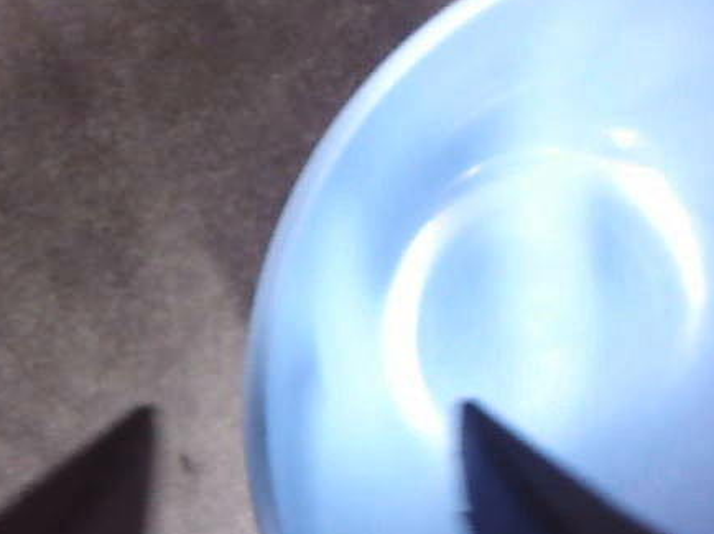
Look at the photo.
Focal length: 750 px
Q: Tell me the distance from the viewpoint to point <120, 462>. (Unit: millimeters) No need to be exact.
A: 99
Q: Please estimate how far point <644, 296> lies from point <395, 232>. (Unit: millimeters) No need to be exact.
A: 57
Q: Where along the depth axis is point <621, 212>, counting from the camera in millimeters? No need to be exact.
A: 160
